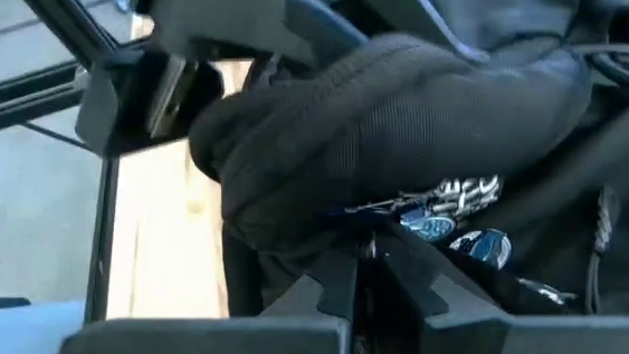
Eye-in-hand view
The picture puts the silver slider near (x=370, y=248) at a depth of 0.089 m.
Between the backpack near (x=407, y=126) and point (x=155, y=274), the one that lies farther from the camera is point (x=155, y=274).
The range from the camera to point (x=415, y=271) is 0.073 m.
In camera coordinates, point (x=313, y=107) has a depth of 0.085 m.
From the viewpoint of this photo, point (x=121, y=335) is 0.034 m away.
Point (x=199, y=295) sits 0.309 m from the camera.
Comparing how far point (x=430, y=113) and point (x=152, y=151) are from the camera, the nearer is point (x=430, y=113).
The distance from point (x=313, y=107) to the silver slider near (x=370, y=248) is 0.037 m.
